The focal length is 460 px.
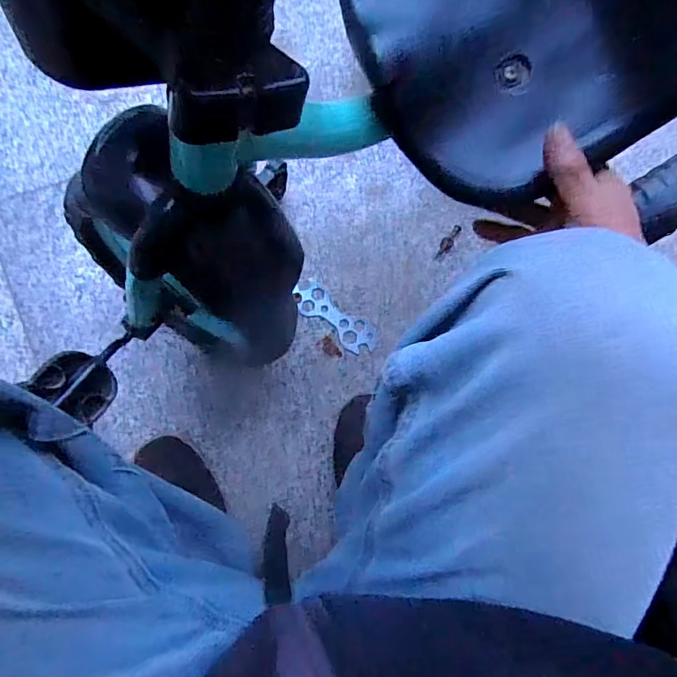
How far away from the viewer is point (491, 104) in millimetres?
330

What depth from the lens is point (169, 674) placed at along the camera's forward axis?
245 mm

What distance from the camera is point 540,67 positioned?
0.316 m

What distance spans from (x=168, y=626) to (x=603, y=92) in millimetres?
420

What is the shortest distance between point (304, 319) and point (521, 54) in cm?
35.1

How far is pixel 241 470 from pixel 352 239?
0.315 m

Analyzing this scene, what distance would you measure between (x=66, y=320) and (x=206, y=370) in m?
0.169

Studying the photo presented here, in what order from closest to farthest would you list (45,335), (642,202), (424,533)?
(424,533) < (642,202) < (45,335)

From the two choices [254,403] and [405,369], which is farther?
[254,403]

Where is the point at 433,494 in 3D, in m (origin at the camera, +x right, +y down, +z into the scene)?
(0.046, 0.074, 0.220)

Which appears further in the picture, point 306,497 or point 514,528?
point 306,497

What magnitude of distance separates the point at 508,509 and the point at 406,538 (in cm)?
6.0

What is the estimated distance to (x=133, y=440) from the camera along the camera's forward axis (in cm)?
52.7

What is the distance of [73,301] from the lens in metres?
0.538

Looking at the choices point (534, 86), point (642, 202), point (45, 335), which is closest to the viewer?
point (534, 86)

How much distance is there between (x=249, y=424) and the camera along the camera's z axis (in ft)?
1.815

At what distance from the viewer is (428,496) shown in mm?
223

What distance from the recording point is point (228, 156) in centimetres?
27.3

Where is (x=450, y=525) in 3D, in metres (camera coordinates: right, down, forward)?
(0.053, 0.088, 0.217)

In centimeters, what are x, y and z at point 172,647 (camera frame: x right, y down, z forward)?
(-9.1, 16.9, 25.3)

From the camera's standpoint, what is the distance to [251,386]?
55.5 cm

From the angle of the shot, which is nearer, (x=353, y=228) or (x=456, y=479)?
(x=456, y=479)

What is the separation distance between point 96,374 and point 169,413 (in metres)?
0.192
